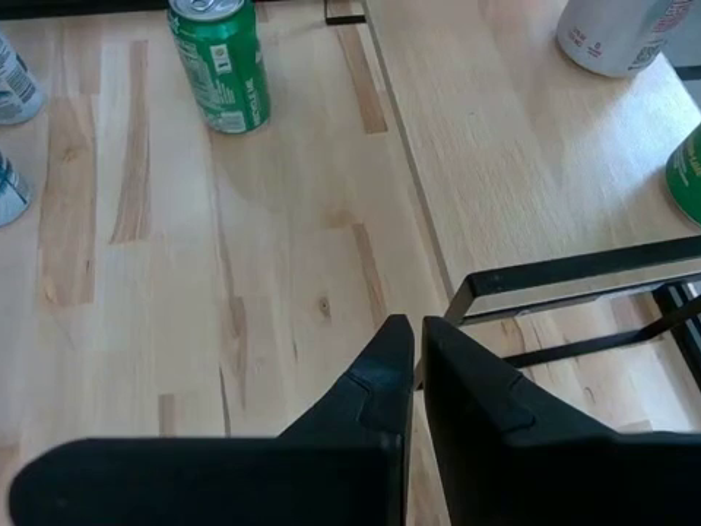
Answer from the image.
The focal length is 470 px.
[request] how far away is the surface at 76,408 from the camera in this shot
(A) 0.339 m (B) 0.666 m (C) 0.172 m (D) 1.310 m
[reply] (A)
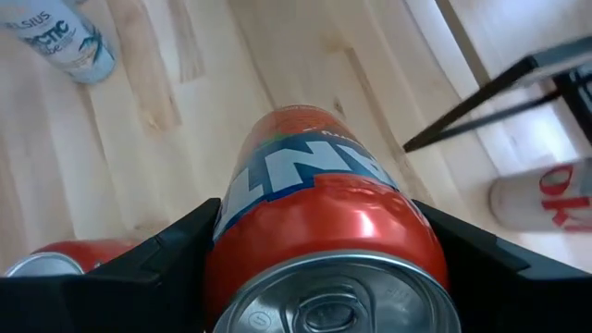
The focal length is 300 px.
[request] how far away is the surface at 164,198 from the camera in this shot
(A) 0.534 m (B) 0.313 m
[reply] (B)
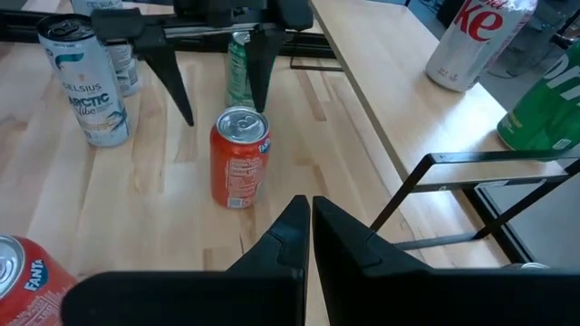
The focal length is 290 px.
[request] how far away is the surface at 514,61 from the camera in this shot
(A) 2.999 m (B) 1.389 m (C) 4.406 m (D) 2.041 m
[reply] (A)
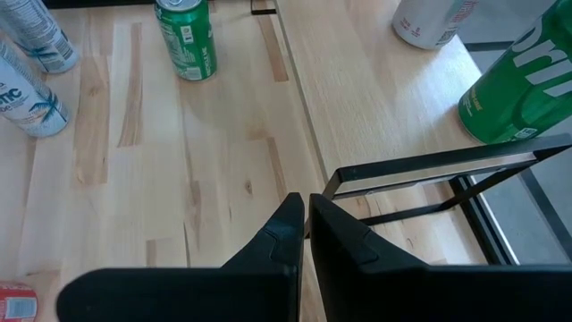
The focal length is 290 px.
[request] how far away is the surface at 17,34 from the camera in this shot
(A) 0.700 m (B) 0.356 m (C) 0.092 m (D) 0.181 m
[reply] (B)
